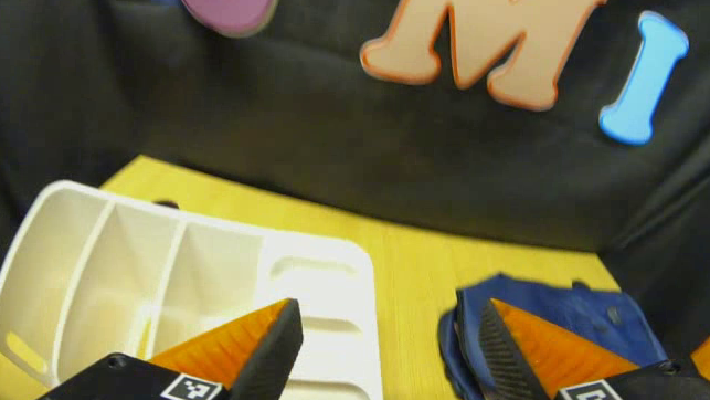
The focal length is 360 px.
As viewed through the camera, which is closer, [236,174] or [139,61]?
[139,61]

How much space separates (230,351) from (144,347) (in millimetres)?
358

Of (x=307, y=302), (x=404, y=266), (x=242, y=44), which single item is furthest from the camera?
(x=404, y=266)

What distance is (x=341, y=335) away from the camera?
0.294 metres

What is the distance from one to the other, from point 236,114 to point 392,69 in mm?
292

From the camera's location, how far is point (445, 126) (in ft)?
1.868

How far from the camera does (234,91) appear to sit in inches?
22.07

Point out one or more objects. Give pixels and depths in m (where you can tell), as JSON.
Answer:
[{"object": "white bookshelf", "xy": [178, 288]}, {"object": "blue schoolbag", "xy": [575, 312], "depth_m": 0.481}]

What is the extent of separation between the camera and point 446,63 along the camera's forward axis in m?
0.479

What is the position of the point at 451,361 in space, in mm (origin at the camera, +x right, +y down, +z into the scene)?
(124, 260, 434)

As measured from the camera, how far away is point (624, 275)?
79.9cm

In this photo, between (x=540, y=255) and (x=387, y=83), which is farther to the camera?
(x=540, y=255)

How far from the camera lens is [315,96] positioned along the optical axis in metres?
0.554

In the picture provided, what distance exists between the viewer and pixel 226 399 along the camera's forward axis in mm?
80

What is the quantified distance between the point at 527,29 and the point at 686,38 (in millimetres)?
388

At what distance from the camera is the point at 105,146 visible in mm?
619

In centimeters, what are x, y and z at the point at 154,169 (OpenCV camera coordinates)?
(-42.7, -5.9, 66.0)

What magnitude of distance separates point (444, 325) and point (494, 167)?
33.0cm
